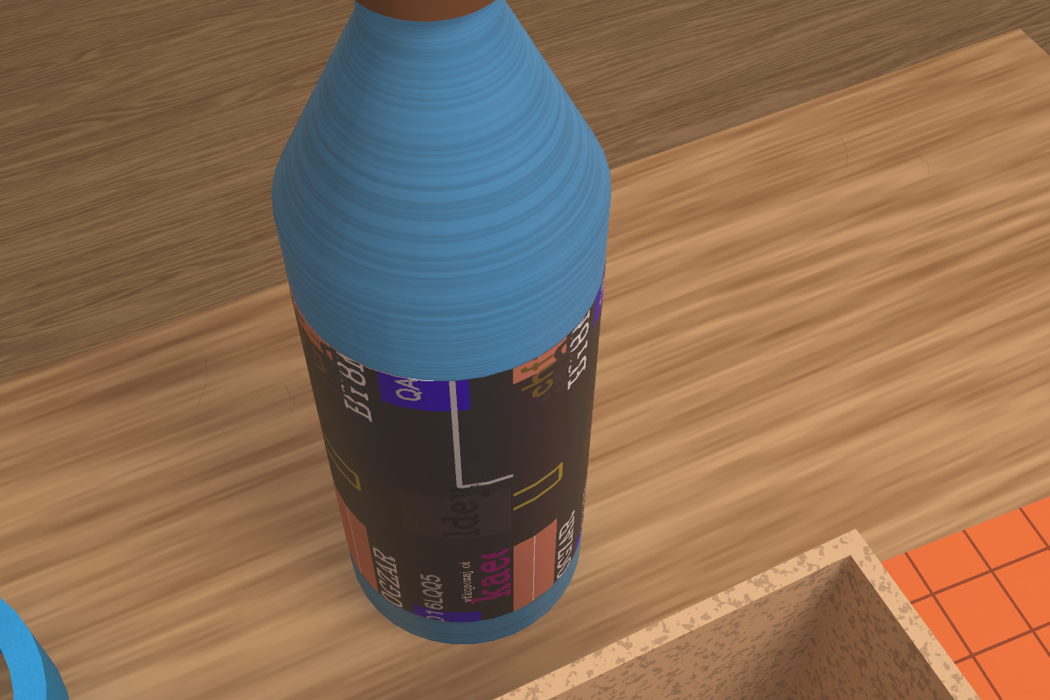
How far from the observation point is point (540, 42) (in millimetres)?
1817

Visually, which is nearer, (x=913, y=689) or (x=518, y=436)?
(x=913, y=689)

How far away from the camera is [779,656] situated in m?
0.267

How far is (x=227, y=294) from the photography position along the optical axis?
1.535 m

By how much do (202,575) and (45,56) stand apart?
1.615 meters

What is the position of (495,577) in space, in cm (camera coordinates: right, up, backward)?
(-0.8, -5.8, -32.4)

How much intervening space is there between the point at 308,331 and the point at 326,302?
0.82 inches

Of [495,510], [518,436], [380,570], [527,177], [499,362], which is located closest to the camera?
[527,177]

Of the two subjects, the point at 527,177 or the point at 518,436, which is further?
the point at 518,436

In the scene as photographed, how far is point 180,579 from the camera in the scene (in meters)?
0.367

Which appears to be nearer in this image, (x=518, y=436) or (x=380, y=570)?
(x=518, y=436)

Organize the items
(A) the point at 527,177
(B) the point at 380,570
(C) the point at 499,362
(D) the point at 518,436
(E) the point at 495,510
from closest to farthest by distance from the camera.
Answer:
1. (A) the point at 527,177
2. (C) the point at 499,362
3. (D) the point at 518,436
4. (E) the point at 495,510
5. (B) the point at 380,570

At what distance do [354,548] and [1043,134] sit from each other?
0.310 meters

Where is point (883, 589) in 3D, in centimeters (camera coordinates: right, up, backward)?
(6.6, -4.4, -23.4)

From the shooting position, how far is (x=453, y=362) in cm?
24.7

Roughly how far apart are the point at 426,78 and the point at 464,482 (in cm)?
10.3

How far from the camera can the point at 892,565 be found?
0.370 m

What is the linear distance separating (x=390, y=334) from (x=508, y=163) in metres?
0.041

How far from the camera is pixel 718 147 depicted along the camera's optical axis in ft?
1.554

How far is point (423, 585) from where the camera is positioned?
327mm

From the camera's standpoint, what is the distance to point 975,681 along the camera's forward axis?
0.349 m

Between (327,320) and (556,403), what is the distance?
5.6 cm

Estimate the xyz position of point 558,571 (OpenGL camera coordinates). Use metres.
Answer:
(0.009, -0.061, -0.347)
